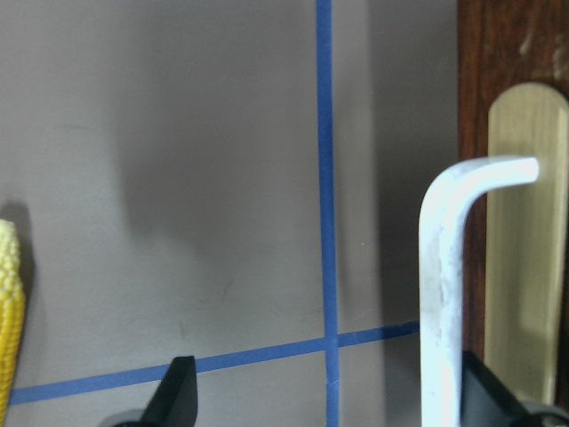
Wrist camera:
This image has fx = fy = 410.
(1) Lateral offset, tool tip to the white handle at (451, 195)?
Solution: Roughly 37 millimeters to the right.
